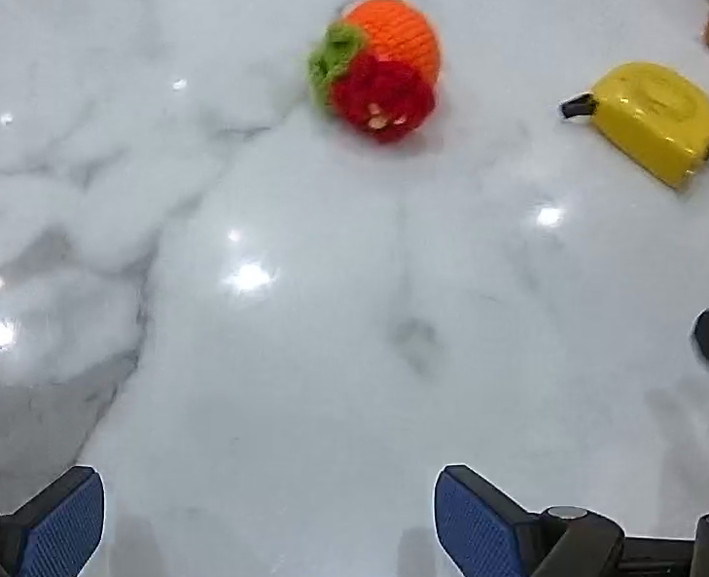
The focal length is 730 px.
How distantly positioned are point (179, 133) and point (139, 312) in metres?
0.08

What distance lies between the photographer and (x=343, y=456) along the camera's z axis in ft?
0.61

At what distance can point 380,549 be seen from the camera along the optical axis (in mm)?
172

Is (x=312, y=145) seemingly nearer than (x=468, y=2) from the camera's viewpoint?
Yes

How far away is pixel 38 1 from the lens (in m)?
0.31

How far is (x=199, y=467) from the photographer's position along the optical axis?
0.18m

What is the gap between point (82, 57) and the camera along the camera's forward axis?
281 millimetres

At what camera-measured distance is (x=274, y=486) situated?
17.9 cm

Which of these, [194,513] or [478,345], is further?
[478,345]

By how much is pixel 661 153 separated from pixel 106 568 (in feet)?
0.78

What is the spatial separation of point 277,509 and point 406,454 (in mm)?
37

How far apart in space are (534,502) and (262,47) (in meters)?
0.21

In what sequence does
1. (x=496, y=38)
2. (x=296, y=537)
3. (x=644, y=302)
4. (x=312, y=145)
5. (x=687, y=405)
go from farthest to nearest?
(x=496, y=38), (x=312, y=145), (x=644, y=302), (x=687, y=405), (x=296, y=537)

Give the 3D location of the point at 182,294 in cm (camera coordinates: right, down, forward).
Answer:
(-5.1, 0.2, 21.2)

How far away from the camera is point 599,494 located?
187 mm

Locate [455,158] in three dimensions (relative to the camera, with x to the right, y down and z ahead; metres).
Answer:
(0.037, -0.047, 0.261)

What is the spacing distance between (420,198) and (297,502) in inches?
4.52

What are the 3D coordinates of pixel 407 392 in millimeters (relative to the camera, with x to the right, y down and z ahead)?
(15, 29, 200)

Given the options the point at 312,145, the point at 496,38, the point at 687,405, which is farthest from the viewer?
the point at 496,38

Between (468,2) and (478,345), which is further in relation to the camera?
(468,2)

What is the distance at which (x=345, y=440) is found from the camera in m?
0.19

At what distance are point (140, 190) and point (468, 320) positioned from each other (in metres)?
0.12

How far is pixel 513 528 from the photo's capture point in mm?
108
